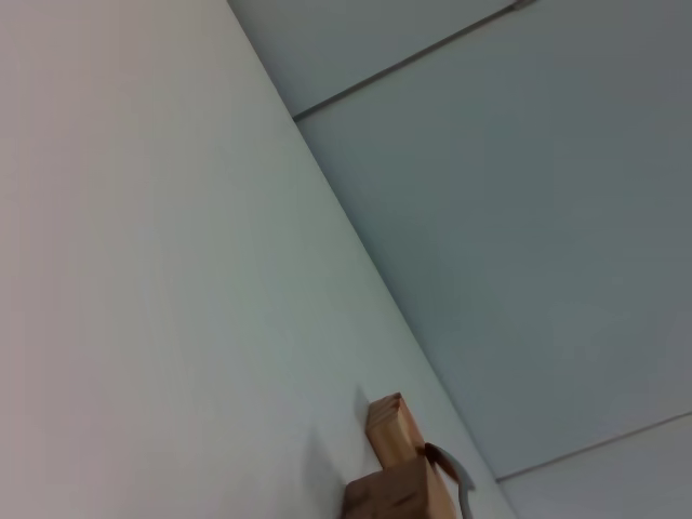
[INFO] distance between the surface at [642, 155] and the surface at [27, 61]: 0.420 metres.
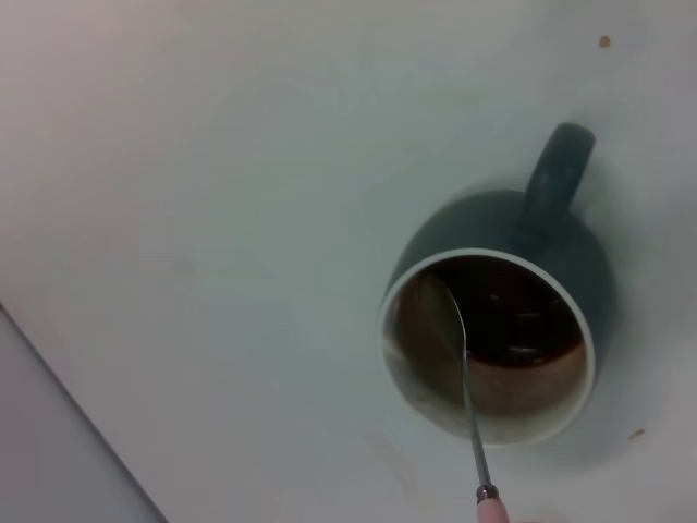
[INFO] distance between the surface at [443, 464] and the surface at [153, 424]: 0.186 metres.
